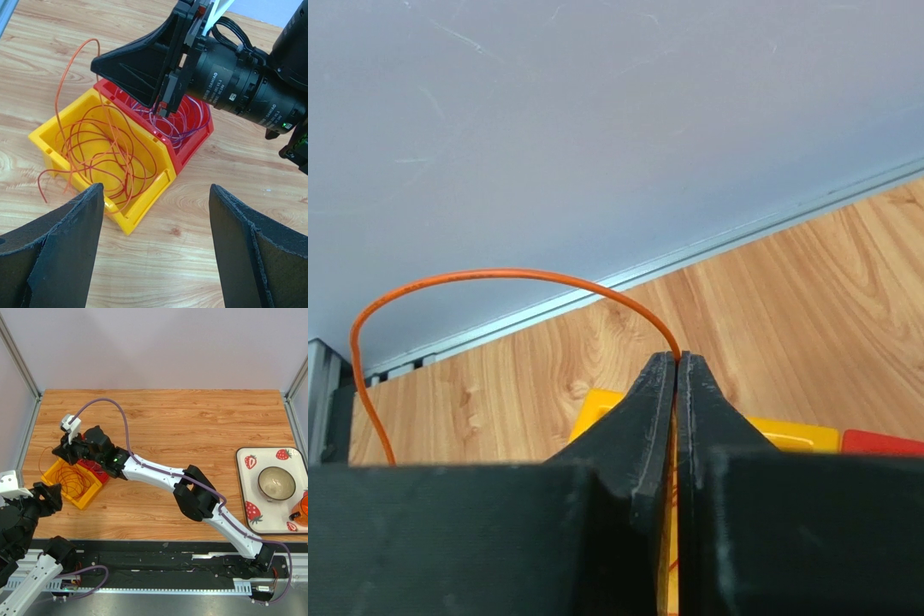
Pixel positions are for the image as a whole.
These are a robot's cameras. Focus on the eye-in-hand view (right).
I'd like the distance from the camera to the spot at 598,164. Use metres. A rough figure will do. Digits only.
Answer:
0.40
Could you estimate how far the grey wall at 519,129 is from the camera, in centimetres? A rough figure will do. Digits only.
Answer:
37
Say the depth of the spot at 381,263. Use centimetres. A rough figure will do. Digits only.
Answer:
43
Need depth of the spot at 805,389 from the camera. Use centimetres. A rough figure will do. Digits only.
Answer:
32
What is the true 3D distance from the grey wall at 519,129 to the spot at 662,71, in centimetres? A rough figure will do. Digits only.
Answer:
10
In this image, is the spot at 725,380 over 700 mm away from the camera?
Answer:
no
